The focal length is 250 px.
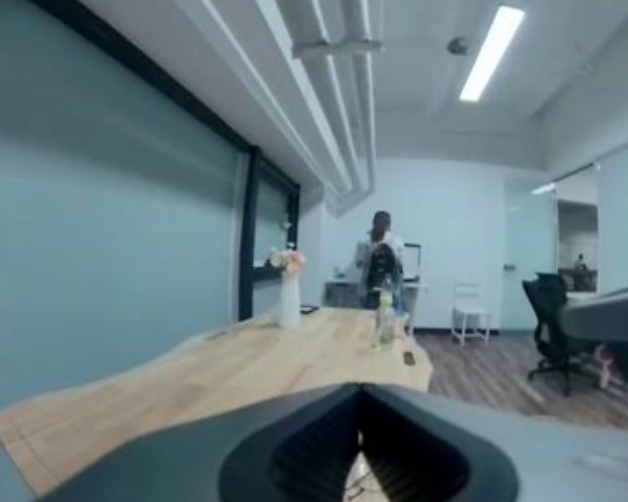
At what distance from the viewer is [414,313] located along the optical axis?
10.062ft

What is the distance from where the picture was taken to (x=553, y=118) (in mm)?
2405

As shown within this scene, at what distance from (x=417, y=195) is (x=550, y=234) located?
7.169 feet

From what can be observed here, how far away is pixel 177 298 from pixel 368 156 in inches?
76.07

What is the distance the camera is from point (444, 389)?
1.643 metres

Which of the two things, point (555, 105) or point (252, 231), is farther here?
point (555, 105)

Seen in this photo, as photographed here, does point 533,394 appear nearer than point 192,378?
No

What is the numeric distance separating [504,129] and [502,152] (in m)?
0.424

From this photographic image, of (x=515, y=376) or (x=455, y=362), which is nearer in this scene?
(x=515, y=376)

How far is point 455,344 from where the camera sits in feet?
8.663

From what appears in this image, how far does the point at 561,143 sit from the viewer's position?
7.594 ft

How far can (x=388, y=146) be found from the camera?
3365 mm

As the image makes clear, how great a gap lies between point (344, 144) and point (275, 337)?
5.665 ft

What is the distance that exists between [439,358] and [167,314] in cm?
249.2

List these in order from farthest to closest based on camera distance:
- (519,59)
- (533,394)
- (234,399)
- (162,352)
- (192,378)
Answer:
(519,59) → (533,394) → (162,352) → (192,378) → (234,399)

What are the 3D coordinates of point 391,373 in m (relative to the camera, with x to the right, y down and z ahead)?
(0.196, 0.323, 0.576)

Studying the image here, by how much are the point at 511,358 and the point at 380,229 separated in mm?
2072

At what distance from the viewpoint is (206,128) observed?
1.268 metres

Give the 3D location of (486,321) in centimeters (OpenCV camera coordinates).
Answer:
(236.0, 96.8, 280.3)

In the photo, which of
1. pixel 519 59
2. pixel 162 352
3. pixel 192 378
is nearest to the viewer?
pixel 192 378

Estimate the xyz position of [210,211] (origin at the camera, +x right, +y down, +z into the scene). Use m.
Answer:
(-0.592, -0.224, 1.382)

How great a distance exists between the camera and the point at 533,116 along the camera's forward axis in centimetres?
281.8

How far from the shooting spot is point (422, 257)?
124.26 inches
